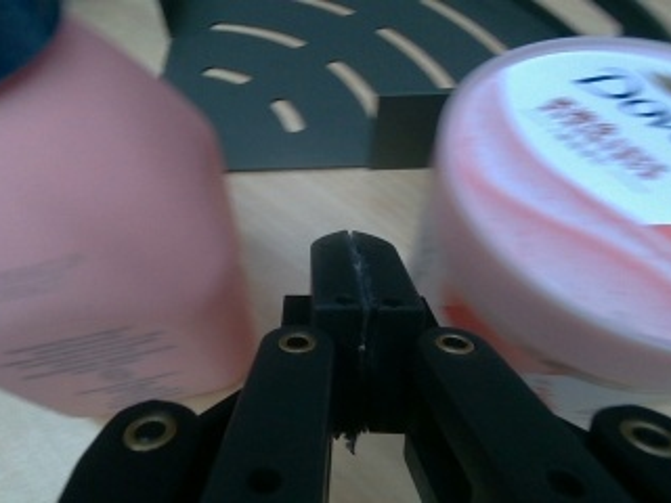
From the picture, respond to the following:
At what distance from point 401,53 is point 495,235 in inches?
6.86

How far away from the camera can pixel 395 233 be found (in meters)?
0.18

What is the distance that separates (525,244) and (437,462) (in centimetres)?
5.3

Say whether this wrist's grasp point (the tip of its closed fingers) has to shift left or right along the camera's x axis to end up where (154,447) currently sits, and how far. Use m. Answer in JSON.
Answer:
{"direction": "left", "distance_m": 0.023}

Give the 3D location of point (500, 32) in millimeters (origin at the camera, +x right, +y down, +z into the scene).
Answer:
(89, -119, 253)

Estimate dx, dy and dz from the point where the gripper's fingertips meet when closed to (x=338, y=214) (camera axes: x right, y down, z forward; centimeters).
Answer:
(0.0, -2.1, 7.6)

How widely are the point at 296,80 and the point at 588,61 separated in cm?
14.1

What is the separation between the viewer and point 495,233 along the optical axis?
0.10 metres

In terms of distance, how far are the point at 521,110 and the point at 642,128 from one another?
2.9 cm

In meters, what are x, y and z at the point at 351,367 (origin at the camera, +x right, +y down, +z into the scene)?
(0.003, 0.020, 0.080)

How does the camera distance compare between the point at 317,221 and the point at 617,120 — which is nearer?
the point at 617,120

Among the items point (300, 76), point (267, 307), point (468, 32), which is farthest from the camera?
point (468, 32)

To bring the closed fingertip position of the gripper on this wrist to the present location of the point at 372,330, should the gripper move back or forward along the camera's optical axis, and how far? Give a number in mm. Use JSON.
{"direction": "back", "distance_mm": 34}

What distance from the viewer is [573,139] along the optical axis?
114 mm

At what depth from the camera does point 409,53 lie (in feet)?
0.80

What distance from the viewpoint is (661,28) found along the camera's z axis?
0.626 ft

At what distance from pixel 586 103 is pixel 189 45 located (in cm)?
20.6

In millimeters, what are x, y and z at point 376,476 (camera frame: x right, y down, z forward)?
(12, 68, 138)

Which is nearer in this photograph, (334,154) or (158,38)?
(334,154)

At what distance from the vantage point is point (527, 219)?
105 mm

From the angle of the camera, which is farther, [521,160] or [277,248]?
[277,248]

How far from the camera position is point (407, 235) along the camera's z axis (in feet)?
0.60

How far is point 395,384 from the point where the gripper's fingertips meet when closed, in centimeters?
3.8

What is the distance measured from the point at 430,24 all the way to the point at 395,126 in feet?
0.37

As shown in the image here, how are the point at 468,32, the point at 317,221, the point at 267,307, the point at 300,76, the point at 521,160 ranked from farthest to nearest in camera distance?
the point at 468,32 > the point at 300,76 > the point at 317,221 > the point at 267,307 > the point at 521,160

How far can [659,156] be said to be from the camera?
4.42 inches

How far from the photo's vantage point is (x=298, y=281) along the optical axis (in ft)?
0.56
